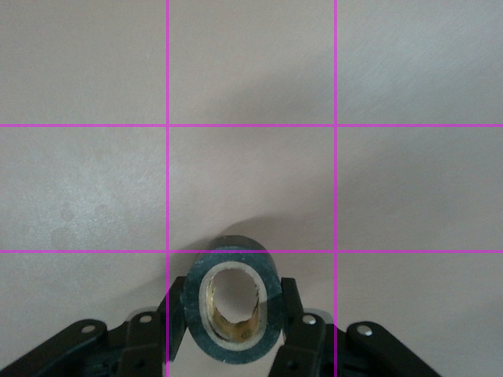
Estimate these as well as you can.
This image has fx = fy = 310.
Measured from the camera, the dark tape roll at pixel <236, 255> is 14 cm away.
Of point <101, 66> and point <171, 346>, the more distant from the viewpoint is point <101, 66>.
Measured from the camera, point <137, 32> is 16 cm away.
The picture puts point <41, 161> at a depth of 16 cm.
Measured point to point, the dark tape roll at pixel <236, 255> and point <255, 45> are 11 cm apart.
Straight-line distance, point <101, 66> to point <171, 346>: 14 cm.
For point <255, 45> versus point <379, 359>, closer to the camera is point <379, 359>.
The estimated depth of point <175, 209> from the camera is 17 cm.
